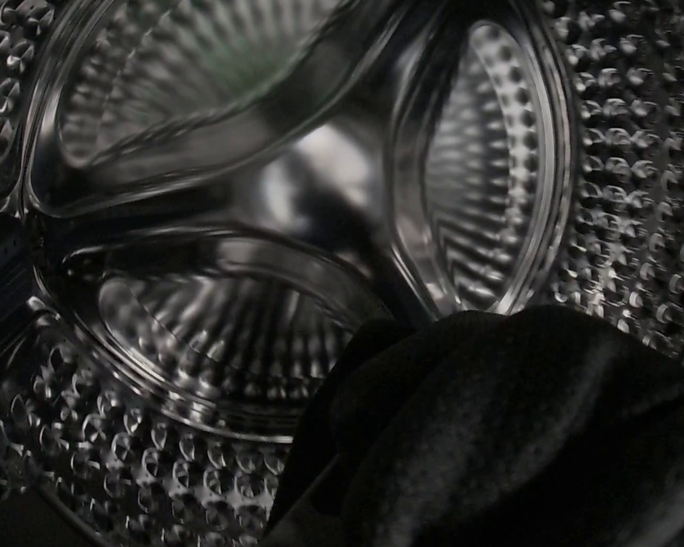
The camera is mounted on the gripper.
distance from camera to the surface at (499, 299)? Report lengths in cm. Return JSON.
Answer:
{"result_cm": 26.8}
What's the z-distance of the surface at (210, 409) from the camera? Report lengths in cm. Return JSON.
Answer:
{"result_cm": 23.1}
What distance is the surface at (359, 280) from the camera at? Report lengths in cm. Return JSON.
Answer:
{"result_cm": 20.1}
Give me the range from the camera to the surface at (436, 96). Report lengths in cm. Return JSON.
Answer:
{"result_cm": 16.7}
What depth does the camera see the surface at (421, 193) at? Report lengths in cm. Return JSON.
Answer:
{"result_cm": 18.9}
